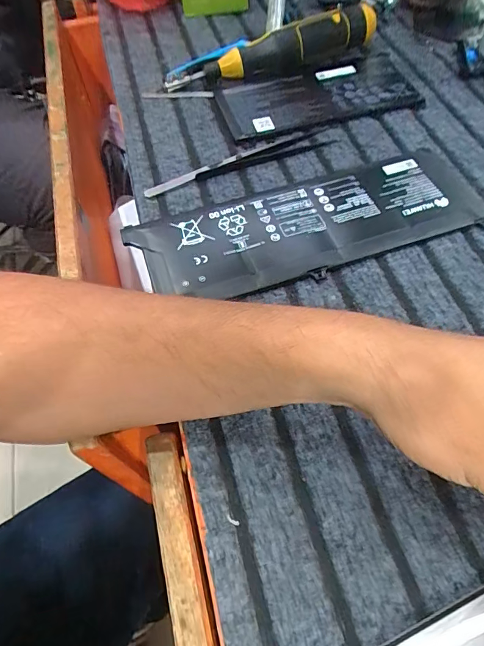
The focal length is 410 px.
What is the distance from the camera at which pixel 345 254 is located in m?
0.298

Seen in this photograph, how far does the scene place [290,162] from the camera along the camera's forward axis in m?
0.357

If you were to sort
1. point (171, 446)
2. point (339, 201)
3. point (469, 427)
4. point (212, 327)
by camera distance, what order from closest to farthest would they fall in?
point (469, 427), point (212, 327), point (171, 446), point (339, 201)

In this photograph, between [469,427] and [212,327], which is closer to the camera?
[469,427]

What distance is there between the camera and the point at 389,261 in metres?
0.296

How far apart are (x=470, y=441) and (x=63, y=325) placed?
18.2 centimetres

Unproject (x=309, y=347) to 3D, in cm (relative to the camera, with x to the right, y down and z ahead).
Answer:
(2.8, 1.0, 17.2)

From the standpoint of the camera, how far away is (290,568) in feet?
0.659

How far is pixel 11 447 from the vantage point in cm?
98.5

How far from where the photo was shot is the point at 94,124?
1.925 feet

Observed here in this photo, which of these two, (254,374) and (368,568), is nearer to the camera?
(254,374)

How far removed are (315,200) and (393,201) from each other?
6.1 centimetres

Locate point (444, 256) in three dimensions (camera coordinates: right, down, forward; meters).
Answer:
(0.148, -0.049, 0.299)

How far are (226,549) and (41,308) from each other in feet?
0.493

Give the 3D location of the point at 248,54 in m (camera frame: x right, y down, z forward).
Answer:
(0.007, -0.266, 0.413)

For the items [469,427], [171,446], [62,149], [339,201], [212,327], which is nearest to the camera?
[469,427]

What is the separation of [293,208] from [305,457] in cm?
18.8

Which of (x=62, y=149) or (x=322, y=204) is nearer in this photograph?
(x=322, y=204)

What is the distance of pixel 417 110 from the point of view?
15.12 inches

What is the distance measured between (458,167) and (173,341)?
0.984 feet

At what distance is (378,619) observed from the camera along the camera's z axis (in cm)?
18.8

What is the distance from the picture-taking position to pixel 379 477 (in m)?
0.221

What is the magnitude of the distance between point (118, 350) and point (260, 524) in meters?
0.115
